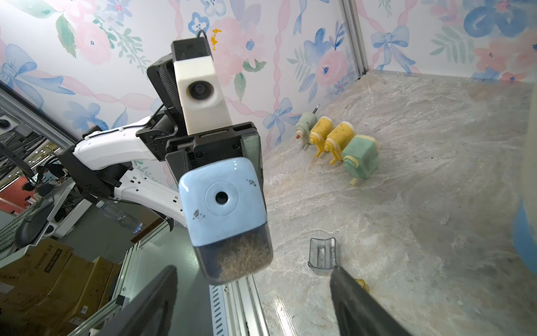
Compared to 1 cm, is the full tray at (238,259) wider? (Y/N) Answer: Y
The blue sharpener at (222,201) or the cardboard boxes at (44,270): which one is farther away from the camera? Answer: As for the blue sharpener at (222,201) and the cardboard boxes at (44,270), the farther away is the cardboard boxes.
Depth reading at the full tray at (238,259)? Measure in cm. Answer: Looking through the camera, the full tray at (238,259) is about 12.8 cm away.
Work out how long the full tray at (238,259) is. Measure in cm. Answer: Along its longest axis, the full tray at (238,259) measures 5.0 cm.
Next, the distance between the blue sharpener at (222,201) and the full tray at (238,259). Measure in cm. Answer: Between the blue sharpener at (222,201) and the full tray at (238,259), the distance is 3.9 cm.
